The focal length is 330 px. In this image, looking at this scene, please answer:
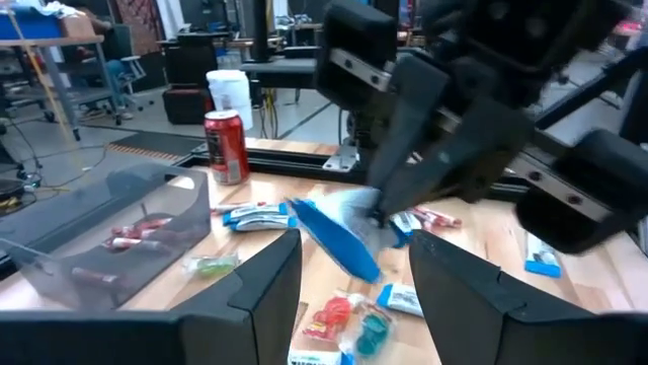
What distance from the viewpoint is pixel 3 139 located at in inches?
133.57

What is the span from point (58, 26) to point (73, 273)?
14.047ft

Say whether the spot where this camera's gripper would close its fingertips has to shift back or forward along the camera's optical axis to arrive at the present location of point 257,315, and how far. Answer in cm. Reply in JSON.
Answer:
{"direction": "back", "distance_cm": 4.8}

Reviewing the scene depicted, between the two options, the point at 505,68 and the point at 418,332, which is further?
the point at 418,332

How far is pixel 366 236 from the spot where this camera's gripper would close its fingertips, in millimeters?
21

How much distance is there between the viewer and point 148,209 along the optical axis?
0.501m

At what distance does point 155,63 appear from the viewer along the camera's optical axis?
17.941 ft

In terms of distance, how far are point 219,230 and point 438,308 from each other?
0.422m

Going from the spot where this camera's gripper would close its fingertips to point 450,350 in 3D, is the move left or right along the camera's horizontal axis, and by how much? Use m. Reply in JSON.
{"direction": "right", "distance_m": 0.020}

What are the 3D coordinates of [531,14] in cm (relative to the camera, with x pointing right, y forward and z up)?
(9.0, 14.3, 7.5)

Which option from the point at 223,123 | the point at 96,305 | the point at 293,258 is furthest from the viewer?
the point at 223,123

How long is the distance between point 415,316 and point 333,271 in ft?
0.345

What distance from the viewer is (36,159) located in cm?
297.8

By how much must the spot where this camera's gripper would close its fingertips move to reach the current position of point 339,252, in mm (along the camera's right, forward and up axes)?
(-6, 7, -5)

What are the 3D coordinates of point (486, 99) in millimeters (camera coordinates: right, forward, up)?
(73, 148, 39)

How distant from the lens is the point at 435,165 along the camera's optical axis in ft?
0.475

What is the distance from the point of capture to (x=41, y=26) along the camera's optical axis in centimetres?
319.3

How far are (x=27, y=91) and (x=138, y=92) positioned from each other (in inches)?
58.54

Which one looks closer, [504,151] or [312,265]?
[504,151]

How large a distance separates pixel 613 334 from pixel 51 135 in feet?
16.274

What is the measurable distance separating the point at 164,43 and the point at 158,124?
3.209 feet

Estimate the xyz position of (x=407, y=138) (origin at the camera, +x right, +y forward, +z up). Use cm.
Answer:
(3.7, 15.2, 2.2)

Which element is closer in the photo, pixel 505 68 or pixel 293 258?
pixel 293 258

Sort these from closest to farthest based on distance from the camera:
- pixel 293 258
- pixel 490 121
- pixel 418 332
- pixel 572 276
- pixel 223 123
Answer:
pixel 293 258, pixel 490 121, pixel 418 332, pixel 572 276, pixel 223 123

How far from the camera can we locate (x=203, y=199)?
43.1cm

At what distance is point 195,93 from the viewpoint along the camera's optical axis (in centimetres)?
382.3

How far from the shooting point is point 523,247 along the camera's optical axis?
0.411 meters
